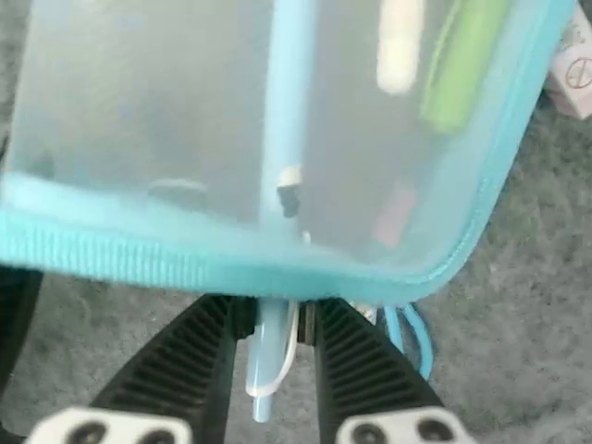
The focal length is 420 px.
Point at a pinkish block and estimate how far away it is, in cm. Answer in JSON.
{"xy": [573, 57], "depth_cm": 15.7}
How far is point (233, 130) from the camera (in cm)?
15.5
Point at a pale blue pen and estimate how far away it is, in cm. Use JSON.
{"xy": [266, 365], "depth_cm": 13.1}
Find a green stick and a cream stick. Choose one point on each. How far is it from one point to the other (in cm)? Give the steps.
Green stick: pixel (462, 65), depth ≈ 14.5 cm
Cream stick: pixel (400, 47), depth ≈ 14.8 cm
Gap in the image plane ≈ 2.2 cm
Depth gap = 14.8 - 14.5 = 0.3 cm
Distance = √(gap in the image plane² + depth gap²) = √(2.2² + 0.3²) = 2.2 cm
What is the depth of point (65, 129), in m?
0.166
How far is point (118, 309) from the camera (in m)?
0.209
